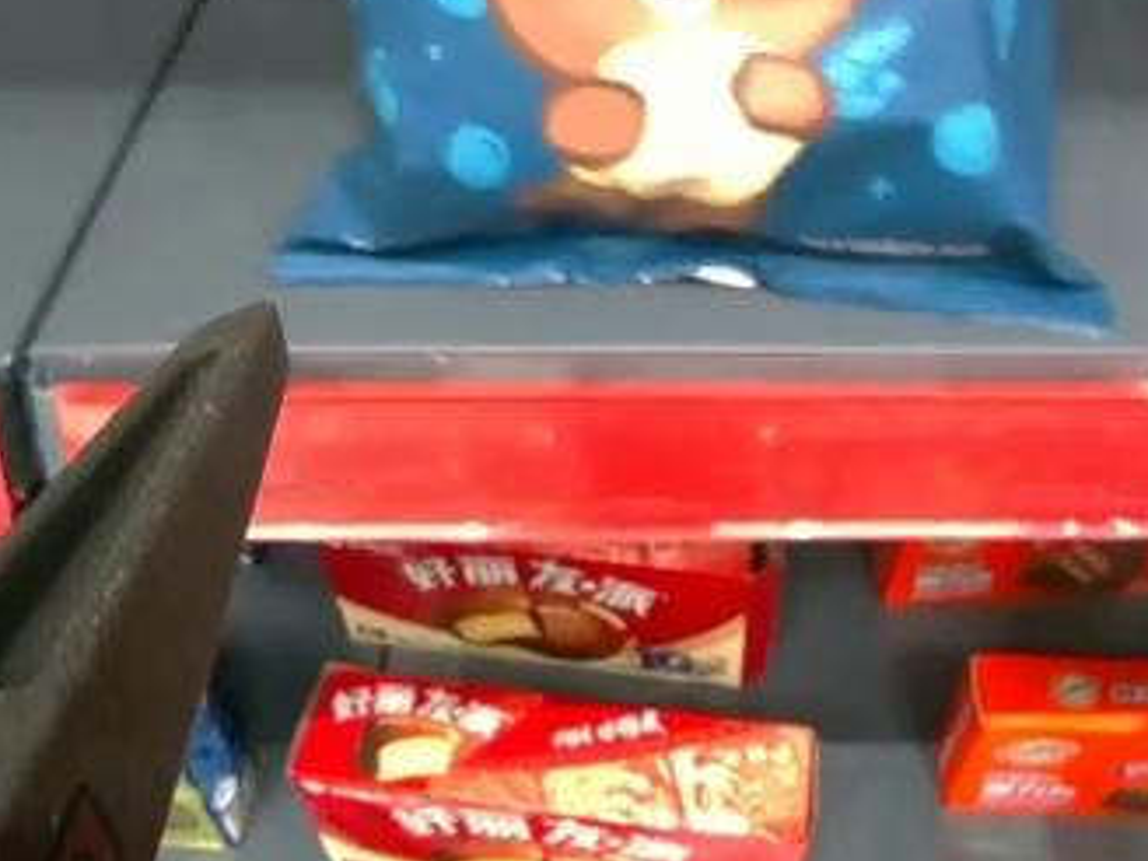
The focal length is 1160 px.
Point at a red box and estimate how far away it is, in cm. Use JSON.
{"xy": [628, 806], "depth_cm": 47.0}
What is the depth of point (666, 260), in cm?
26.3
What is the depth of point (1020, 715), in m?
0.51
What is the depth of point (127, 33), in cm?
34.6
